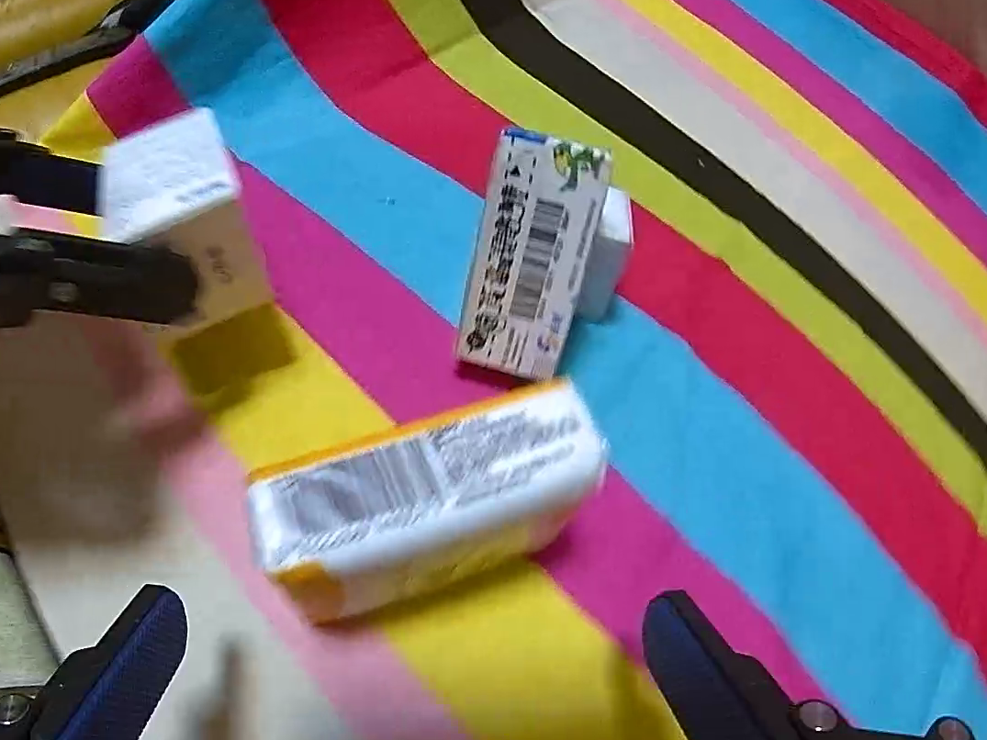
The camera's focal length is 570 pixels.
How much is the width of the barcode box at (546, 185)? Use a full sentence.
To grasp the barcode box at (546, 185), the gripper must open about 31 mm.
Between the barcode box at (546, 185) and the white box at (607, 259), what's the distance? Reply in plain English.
Straight-line distance, the barcode box at (546, 185) to the white box at (607, 259): 43 mm.
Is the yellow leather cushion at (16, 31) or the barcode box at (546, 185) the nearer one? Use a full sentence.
In this photo, of the yellow leather cushion at (16, 31) and the barcode box at (546, 185), the one closer to the camera is the barcode box.
